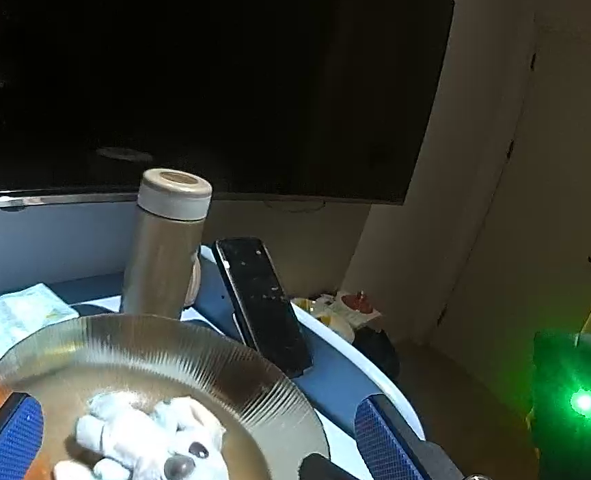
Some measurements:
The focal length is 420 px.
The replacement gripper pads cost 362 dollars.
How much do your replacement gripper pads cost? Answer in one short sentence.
The replacement gripper pads cost 362 dollars.
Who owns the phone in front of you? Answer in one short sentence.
I can't tell from the photo who owns the phone.
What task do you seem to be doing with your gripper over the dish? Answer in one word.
Grasping
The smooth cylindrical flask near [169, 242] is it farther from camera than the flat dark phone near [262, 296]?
No
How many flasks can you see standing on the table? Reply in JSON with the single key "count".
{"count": 1}
